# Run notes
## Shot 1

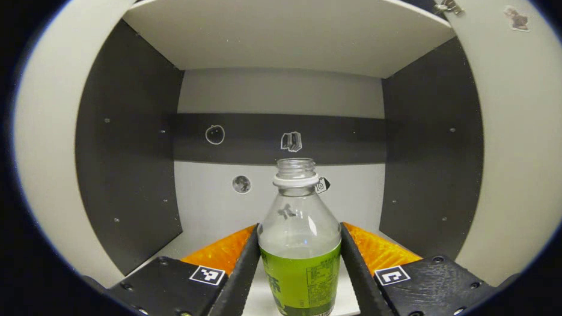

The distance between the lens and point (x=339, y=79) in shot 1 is 380 millimetres.
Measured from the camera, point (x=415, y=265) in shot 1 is 63 millimetres away.
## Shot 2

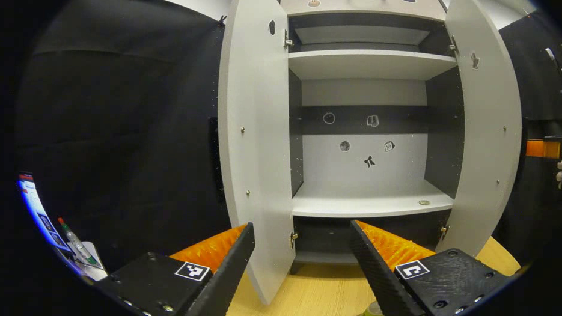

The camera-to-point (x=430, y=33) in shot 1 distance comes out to 160 millimetres.
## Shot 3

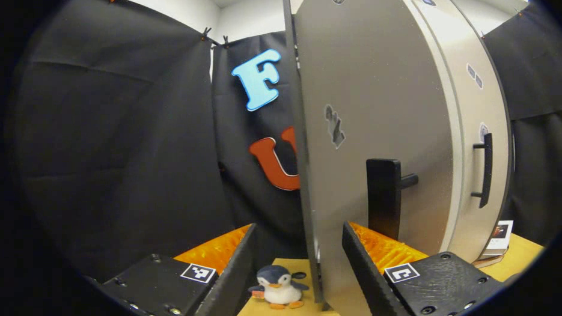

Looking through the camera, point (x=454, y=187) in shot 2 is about 369 millimetres away.
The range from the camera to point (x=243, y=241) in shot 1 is 127 millimetres.
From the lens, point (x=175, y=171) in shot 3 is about 716 millimetres away.
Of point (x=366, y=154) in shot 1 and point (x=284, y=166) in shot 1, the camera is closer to point (x=284, y=166) in shot 1.
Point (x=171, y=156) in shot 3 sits 702 millimetres from the camera.
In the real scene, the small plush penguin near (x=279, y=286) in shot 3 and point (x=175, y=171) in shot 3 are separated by 620 millimetres, point to point.
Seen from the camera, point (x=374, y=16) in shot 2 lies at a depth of 330 millimetres.
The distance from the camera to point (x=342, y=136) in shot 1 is 390 millimetres.
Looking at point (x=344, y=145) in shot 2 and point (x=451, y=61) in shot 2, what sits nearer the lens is point (x=451, y=61) in shot 2.
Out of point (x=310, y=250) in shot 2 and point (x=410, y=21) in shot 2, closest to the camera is point (x=410, y=21) in shot 2.
